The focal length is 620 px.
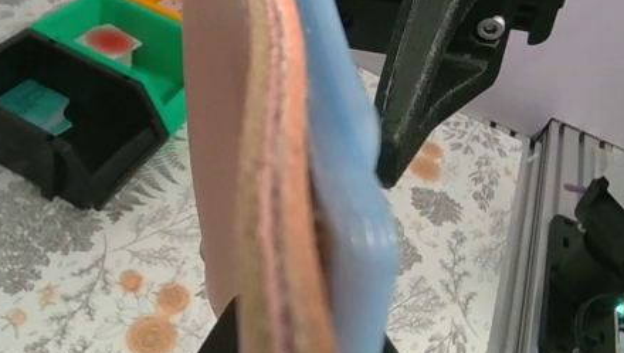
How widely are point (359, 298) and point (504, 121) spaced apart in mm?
918

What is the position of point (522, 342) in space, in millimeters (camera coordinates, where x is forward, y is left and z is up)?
(608, -199, -155)

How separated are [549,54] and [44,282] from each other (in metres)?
0.692

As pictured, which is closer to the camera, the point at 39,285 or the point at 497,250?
the point at 39,285

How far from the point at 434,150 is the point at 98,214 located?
1.357 ft

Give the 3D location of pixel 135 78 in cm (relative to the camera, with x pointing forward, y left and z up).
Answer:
(59.0, 17.3, 9.6)

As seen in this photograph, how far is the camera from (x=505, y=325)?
615 millimetres

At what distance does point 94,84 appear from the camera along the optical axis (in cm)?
60.4

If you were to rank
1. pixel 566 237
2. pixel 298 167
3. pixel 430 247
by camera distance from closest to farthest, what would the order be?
pixel 298 167, pixel 430 247, pixel 566 237

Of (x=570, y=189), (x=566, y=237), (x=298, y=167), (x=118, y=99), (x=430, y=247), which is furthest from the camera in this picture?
(x=570, y=189)

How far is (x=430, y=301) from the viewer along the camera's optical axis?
610mm

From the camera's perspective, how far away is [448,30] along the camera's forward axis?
0.120m

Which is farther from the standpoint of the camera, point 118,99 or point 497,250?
point 497,250

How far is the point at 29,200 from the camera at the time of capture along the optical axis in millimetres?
559

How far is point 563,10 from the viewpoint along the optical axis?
80.1 centimetres

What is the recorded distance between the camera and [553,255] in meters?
0.689

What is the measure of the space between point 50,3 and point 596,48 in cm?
73.0

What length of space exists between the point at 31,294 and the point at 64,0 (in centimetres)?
45.2

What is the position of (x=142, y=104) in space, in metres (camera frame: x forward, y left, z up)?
(0.596, 0.168, 0.072)

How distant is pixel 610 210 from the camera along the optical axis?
0.575 meters

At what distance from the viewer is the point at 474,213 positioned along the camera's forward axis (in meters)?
0.715

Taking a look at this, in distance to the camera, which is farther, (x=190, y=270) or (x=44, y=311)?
(x=190, y=270)

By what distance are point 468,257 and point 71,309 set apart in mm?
395
